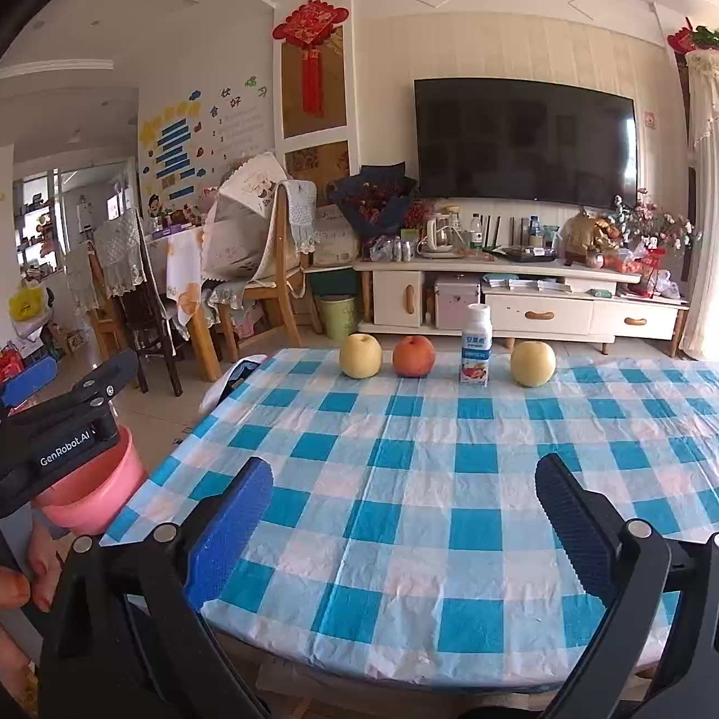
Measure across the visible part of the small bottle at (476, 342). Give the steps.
Physical span: about 13.8 cm
Edge pixels: (474, 384), (479, 303)
Span in the image = sqrt((479 - 474)^2 + (384 - 303)^2) = 81 px
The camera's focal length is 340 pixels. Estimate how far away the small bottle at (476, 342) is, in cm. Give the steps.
Depth = focal length * physical span / span in the image = 340 * 13.8 / 81 = 57.9 cm
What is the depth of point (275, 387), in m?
0.609
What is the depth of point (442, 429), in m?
0.484
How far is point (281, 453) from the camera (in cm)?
44.7
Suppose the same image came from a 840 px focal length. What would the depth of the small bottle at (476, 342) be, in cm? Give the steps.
Depth = focal length * physical span / span in the image = 840 * 13.8 / 81 = 143.1 cm
